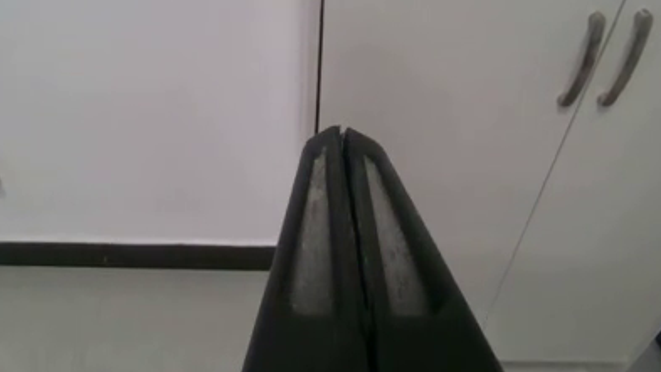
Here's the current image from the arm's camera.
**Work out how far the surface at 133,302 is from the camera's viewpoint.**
104.8 cm

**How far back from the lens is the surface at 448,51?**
48.3 cm

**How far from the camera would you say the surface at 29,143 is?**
88.5 cm

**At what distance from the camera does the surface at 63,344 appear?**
98.4 cm

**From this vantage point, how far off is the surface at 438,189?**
60.3 cm

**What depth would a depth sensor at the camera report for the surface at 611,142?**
57.0 cm

